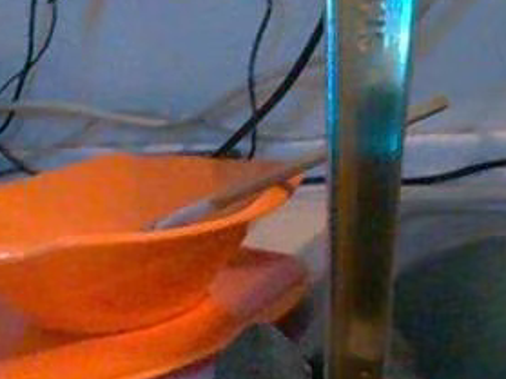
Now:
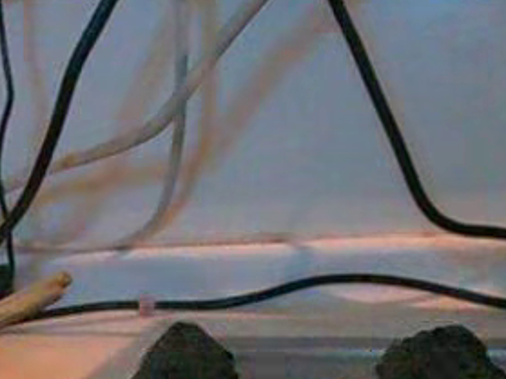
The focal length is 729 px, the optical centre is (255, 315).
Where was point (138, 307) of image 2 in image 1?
hidden
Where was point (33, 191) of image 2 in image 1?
[289, 83]
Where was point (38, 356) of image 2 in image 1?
[280, 212]
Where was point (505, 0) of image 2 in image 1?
out of view
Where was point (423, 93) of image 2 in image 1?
out of view
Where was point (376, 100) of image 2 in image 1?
out of view
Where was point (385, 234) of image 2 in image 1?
out of view
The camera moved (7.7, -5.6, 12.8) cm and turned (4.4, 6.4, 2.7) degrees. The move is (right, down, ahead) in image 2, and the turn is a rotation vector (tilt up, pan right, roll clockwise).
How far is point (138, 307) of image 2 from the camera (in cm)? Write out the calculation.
In image 1: hidden, so can't triangulate
Depth by eye ≈ 44.0 cm
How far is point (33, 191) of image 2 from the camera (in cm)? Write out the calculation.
In image 1: (289, 83)
Lens distortion: small
Corrected for the turn = (289, 83) rotated by (-4.4, -6.4, -2.7) degrees = (198, 144)
Parallax in x = 198 - 33 = 165 px
Pixels from centre = 198 - 255 = -57 px
Depth = (focal length * move right - pixels from centre * move ahead) / parallax = (729 * 7.7 - (-57) * 12.8) / 165 = (5613.3 - (-729.6)) / 165 = 6342.9 / 165 = 38.4 cm
